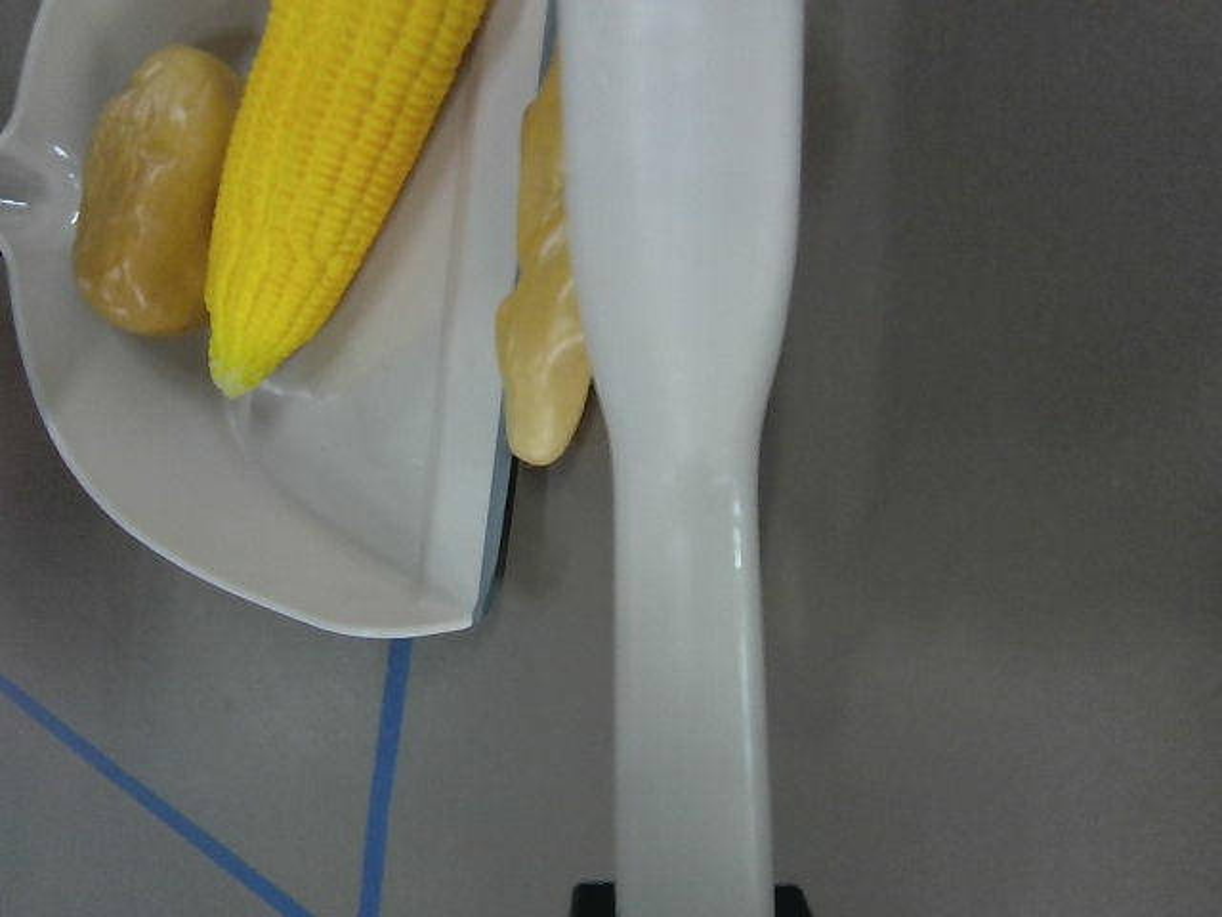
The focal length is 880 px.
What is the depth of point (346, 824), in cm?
32.8
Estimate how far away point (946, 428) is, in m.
0.200
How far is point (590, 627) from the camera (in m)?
0.260
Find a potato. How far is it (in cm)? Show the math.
Pixel: (159, 142)
Opposite edges: (131, 330), (175, 47)
Span in pixels = sqrt((175 - 131)^2 + (330 - 47)^2) = 286 px
Real span: about 9.2 cm
Depth = focal length * real span / span in pixels = 880 * 9.2 / 286 = 28.3 cm
